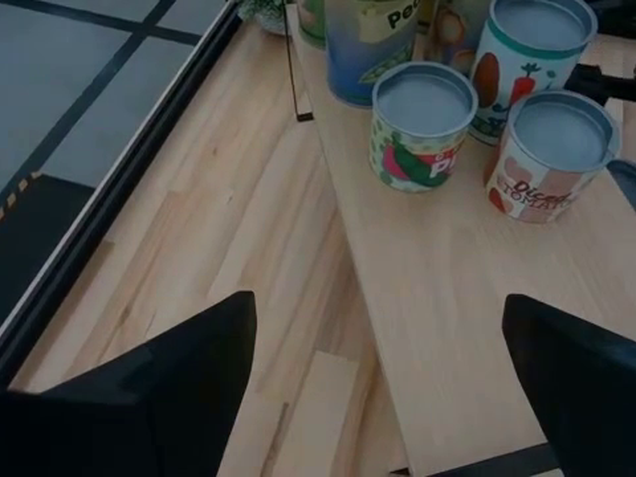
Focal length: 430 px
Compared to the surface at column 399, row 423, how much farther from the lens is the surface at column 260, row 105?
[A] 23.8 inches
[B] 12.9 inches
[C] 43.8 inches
B
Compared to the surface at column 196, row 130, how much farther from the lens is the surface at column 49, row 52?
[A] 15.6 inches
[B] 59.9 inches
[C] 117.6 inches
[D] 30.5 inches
B
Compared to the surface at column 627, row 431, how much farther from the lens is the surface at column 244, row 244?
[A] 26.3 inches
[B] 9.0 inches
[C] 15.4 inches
C
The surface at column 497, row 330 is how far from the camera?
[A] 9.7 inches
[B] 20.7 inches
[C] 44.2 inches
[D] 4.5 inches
A
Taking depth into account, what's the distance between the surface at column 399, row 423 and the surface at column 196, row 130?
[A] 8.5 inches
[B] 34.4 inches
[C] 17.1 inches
C
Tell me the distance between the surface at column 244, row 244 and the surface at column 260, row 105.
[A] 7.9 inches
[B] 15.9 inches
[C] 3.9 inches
A
